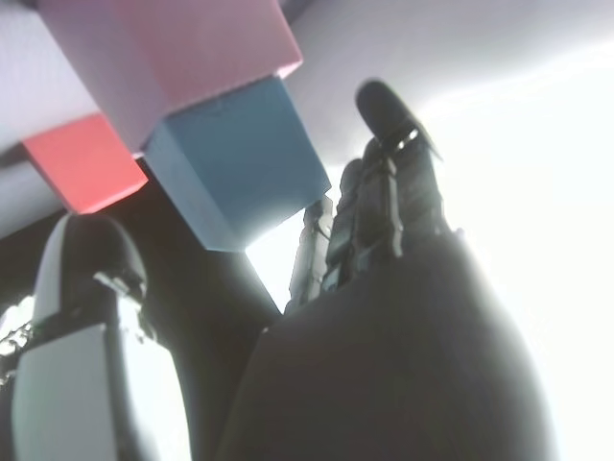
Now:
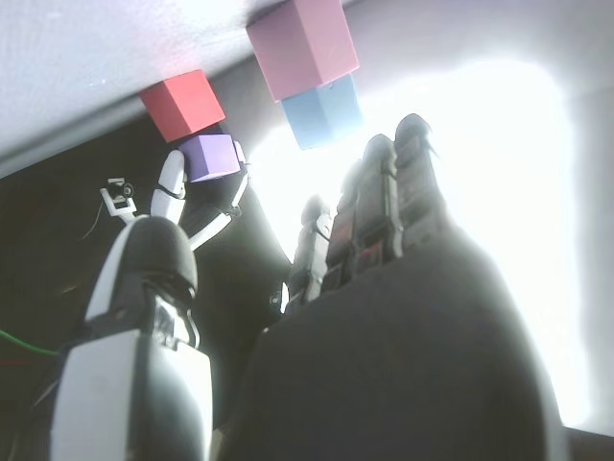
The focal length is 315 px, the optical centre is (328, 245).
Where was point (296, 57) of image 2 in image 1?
[114, 50]
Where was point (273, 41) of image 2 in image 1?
[78, 29]
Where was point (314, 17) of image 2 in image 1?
out of view
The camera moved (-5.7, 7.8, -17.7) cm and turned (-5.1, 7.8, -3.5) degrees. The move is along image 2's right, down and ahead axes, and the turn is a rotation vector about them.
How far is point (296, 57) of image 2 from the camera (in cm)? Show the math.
In image 1: (114, 50)
Lens distortion: small
With the camera's turn undone = (114, 50) rotated by (5.1, -7.8, 3.5) degrees = (42, -34)
Parallax in x = 42 − 296 = -254 px
Pixels from centre = 42 − 328 = -286 px
Depth = (focal length × move right − pixels from centre × move ahead) ÷ parallax = (315 × (-5.7) − (-286) × (-17.7)) ÷ (-254) = (-1795.5 − 5062.2) ÷ (-254) = -6857.7 ÷ (-254) = 27.0 cm
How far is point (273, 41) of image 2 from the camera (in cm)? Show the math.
In image 1: (78, 29)
Lens distortion: too large to triangulate
Estimated depth ≈ 27.2 cm
